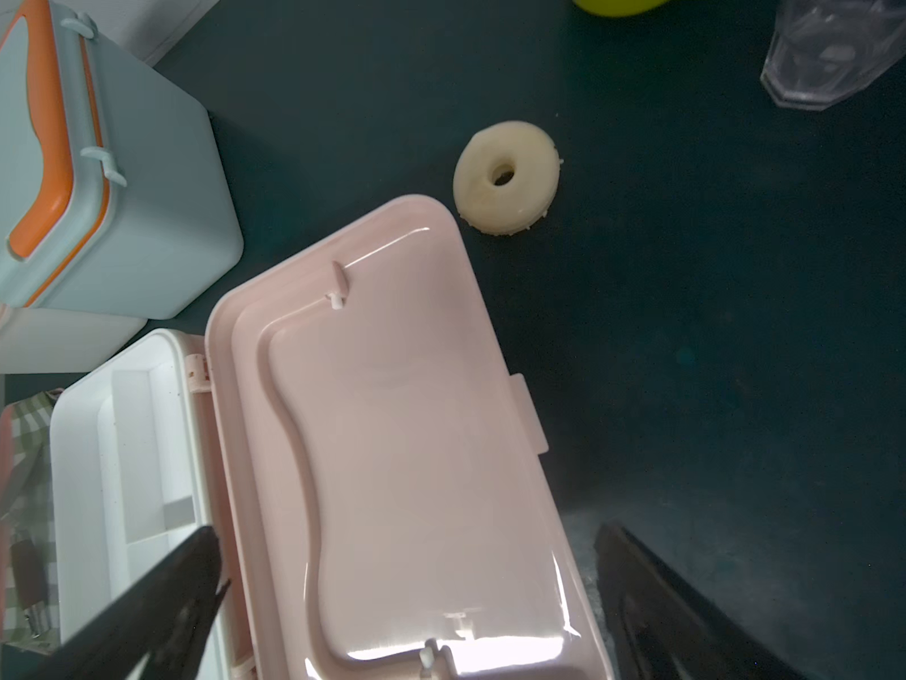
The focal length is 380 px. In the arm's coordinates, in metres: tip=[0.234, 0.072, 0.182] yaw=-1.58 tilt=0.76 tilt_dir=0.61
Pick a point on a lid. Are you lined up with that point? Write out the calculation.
Lid: at (400, 534)
Where the gripper would land if it went straight down: (495, 479)
Gap right in the picture ≈ -0.048 m
Gap up in the picture ≈ -0.029 m
Picture right, in the arm's axes = (cos(yaw), sin(yaw)) = (cos(-1.58), sin(-1.58)) = (-0.009, -1.000)
Picture up, in the arm's axes = (-sin(yaw), cos(yaw)) = (1.000, -0.009)
Move = gap right * picture right + gap up * picture up = -0.048 * (-0.009, -1.000) + (-0.029) * (1.000, -0.009) = (-0.029, 0.048) m
Goal = tip + move = (0.234, 0.072) + (-0.029, 0.048) = (0.205, 0.120) m
Distance to move = sqrt((-0.029)^2 + 0.048^2) = 0.056 m
Lined up (within 0.02 m)? 0.056 >= 0.02, so no
